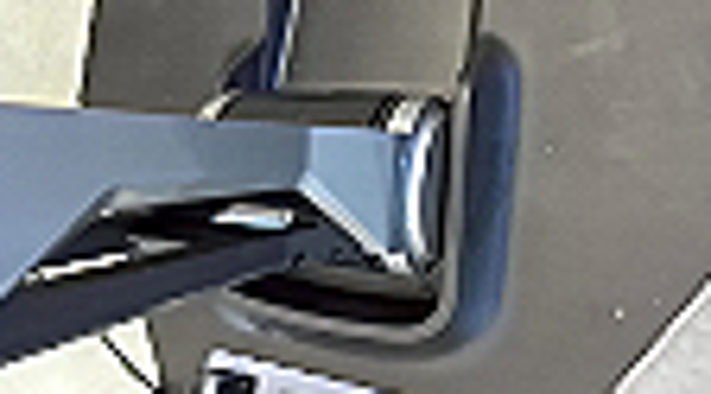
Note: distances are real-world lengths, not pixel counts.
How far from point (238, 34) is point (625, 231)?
361 mm

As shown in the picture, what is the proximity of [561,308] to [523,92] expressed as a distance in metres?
0.147

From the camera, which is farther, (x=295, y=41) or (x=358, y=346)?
(x=295, y=41)

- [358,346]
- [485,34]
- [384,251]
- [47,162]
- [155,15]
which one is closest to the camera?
[47,162]

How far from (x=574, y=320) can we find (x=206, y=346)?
1.029 ft

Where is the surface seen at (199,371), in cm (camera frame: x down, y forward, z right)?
(15.3, 52.0, -13.6)

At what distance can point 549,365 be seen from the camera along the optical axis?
37.1cm

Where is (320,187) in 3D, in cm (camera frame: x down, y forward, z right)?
(-0.5, 29.7, -1.8)

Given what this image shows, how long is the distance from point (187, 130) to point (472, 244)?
0.224 metres

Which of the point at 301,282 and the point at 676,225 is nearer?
the point at 676,225

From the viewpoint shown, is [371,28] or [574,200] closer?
[574,200]

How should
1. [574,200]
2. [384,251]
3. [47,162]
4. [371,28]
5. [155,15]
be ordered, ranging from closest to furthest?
[47,162]
[384,251]
[574,200]
[371,28]
[155,15]

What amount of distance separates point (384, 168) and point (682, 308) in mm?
199

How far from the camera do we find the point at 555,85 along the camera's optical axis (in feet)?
1.248

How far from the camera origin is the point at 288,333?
47.5cm

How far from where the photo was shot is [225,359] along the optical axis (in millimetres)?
502

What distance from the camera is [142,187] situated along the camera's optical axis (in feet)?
0.654

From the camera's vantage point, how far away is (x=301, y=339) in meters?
0.468

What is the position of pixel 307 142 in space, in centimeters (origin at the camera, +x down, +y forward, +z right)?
(-2.7, 28.5, -2.3)

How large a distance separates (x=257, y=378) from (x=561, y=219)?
0.917ft

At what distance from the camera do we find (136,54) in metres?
0.571

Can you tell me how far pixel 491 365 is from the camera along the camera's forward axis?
0.387 m

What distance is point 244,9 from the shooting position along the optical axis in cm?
51.4
